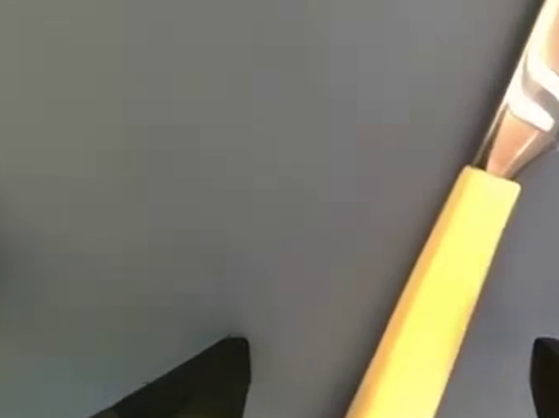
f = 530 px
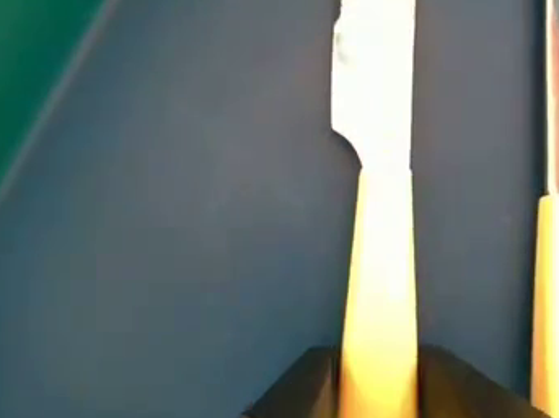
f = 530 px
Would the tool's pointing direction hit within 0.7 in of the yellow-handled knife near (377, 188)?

no

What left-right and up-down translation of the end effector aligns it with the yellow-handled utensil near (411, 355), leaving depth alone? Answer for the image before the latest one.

Jog 0.1 in right and 0.4 in up.

